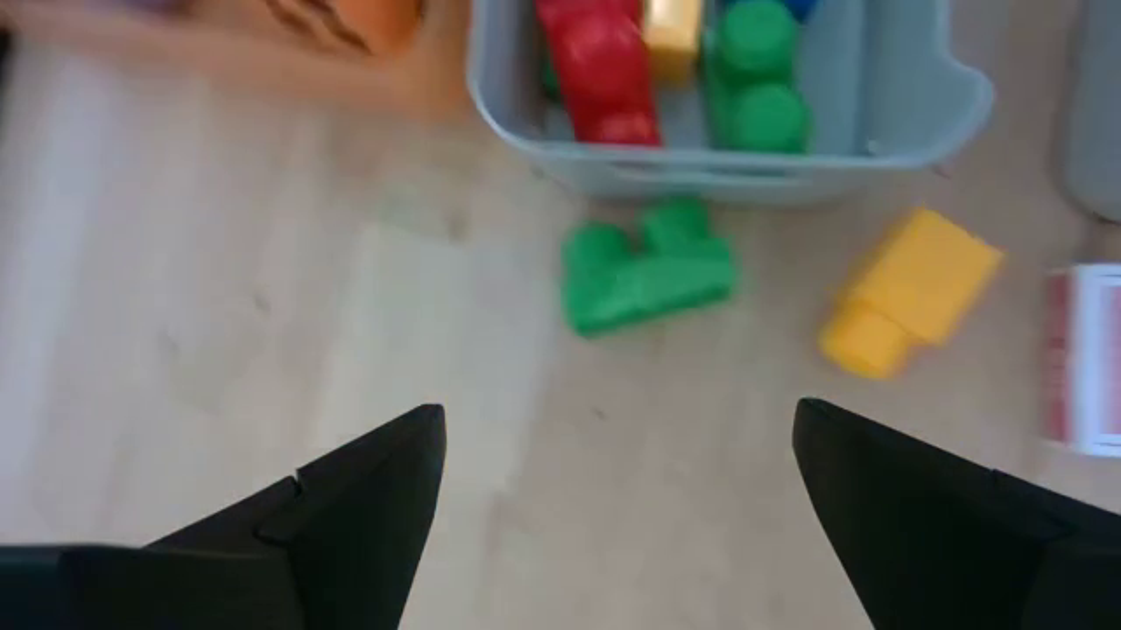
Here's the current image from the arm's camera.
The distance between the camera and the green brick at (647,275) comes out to 202 mm.
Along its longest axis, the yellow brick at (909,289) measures 59 mm.
